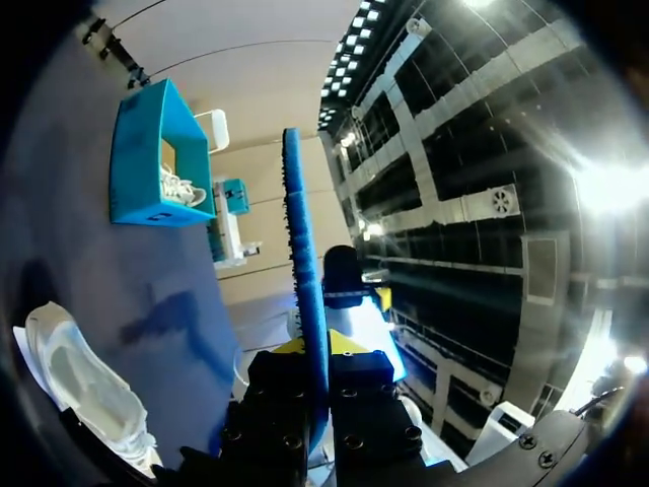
Please verify whether the lens is less than 3 metres from pixel column 412, row 377.
A: Yes B: No
Answer: B: No
Which has the lower depth value, pixel column 278, row 210 or pixel column 419, row 314?
A: pixel column 419, row 314 B: pixel column 278, row 210
Answer: B: pixel column 278, row 210
depth from camera for pixel column 417, row 115
A: 7.75 metres B: 3.90 metres C: 15.42 metres D: 30.67 metres
Answer: B: 3.90 metres
Between pixel column 434, row 390 and pixel column 294, row 83, which is further from where the shot was taken?
A: pixel column 294, row 83 B: pixel column 434, row 390
Answer: B: pixel column 434, row 390
Work out how far pixel column 417, row 115 is from pixel column 294, row 83.
A: 0.76 metres B: 7.51 metres C: 3.51 metres D: 1.64 metres
Answer: C: 3.51 metres
is pixel column 311, row 94 further away than 5 metres from cam
A: Yes B: No
Answer: B: No
